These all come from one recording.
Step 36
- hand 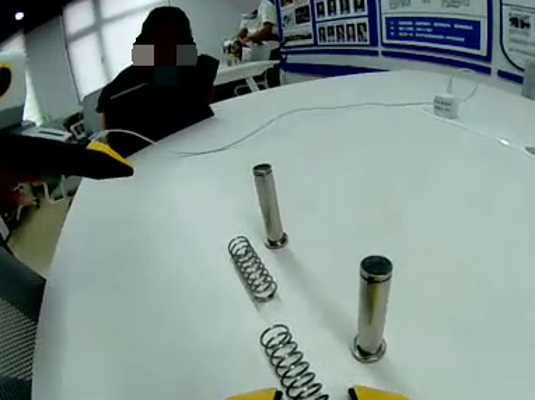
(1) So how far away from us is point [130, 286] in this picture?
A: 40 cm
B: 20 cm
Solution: B
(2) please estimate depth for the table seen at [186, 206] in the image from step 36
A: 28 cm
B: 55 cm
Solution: A
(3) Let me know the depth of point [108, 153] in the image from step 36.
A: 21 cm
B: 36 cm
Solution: A
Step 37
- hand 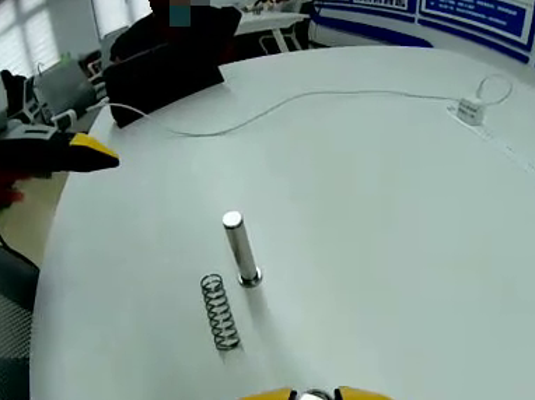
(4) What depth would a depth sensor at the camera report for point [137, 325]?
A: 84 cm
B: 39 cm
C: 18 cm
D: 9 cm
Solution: C
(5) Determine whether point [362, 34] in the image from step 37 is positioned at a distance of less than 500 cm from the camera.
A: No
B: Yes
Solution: B
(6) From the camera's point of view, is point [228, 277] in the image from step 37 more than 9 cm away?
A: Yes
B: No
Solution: A
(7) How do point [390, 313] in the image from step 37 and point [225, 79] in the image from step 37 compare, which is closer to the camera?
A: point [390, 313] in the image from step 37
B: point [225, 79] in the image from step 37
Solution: A
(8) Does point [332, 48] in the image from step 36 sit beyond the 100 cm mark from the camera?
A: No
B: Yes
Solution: B
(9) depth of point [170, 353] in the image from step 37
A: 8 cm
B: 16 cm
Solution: B
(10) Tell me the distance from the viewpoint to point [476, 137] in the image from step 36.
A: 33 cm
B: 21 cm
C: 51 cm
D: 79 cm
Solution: A
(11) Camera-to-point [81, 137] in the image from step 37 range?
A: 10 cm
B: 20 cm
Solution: B
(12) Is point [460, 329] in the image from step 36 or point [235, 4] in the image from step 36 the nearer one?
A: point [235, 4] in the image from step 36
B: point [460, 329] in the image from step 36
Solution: B
